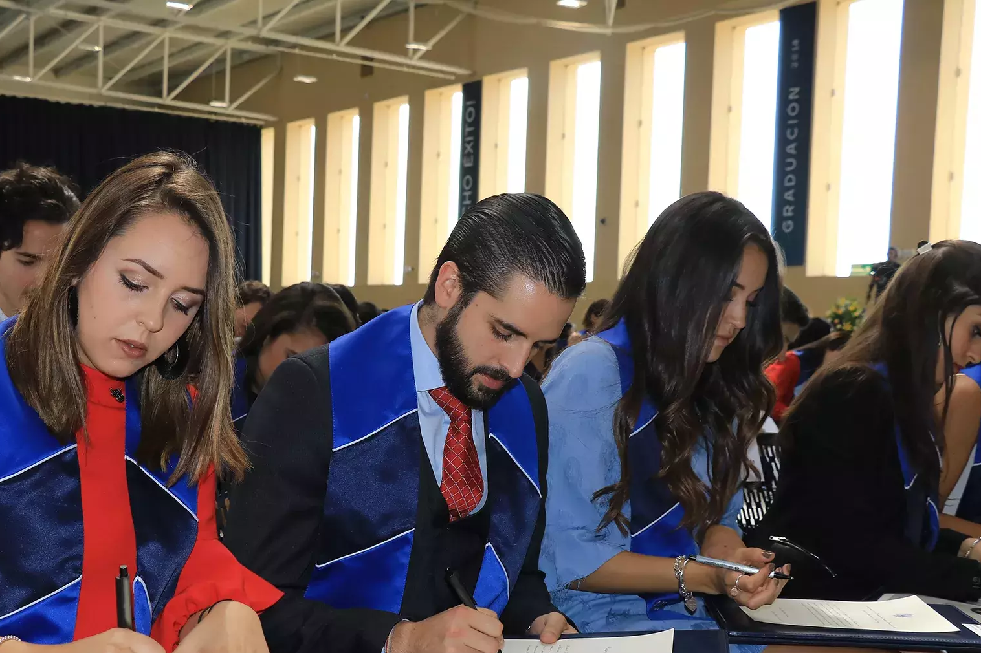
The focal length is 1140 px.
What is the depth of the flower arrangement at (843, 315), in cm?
825.0
